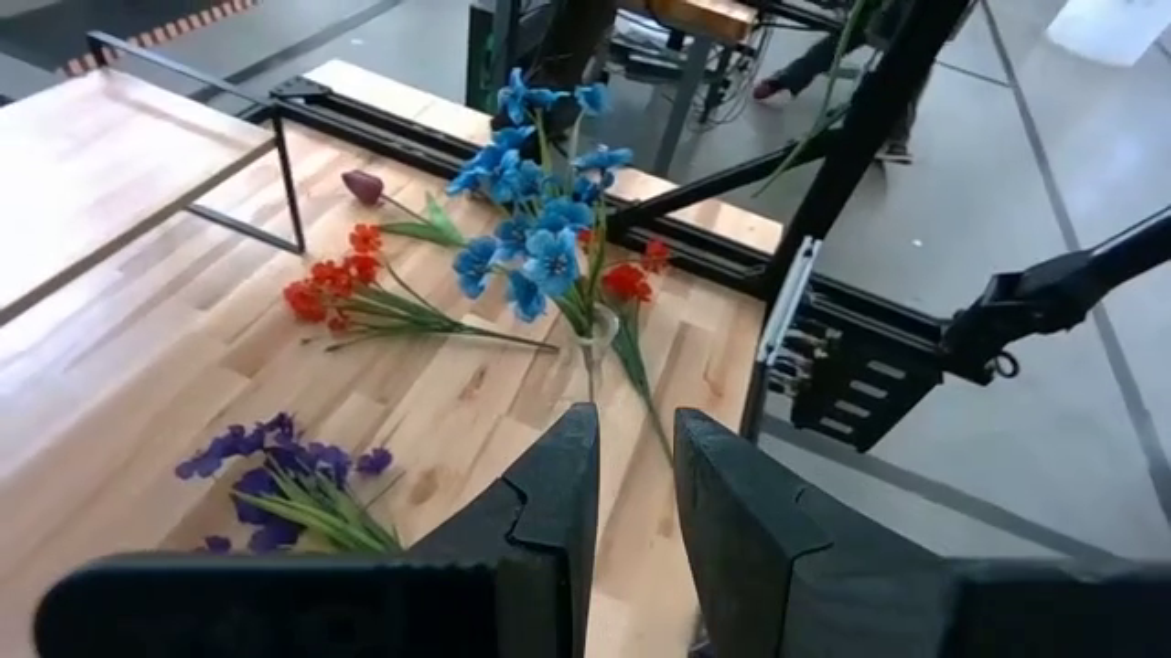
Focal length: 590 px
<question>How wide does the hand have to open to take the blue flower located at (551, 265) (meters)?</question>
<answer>0.03 meters</answer>
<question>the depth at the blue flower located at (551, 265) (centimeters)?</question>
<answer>32 centimeters</answer>
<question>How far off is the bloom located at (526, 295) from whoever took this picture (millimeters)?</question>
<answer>336 millimeters</answer>
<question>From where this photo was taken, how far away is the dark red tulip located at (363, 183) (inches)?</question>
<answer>28 inches</answer>
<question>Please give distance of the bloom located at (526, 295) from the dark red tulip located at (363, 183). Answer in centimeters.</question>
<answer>48 centimeters</answer>
